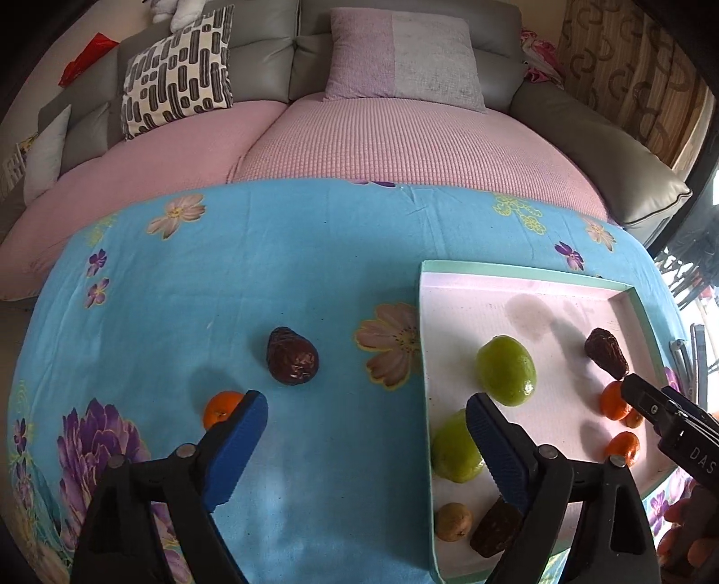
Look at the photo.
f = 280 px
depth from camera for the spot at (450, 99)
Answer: The distance between the camera and the spot at (450, 99) comes out to 48.9 centimetres.
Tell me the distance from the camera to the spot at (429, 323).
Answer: The camera is separated from the spot at (429, 323) by 21.1 centimetres.
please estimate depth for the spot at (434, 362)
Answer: The depth of the spot at (434, 362) is 19.5 centimetres.
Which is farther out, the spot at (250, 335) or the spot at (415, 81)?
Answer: Of the spot at (250, 335) and the spot at (415, 81), the more remote from the camera is the spot at (415, 81).
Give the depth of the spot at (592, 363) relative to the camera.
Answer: The spot at (592, 363) is at a depth of 19.6 centimetres.
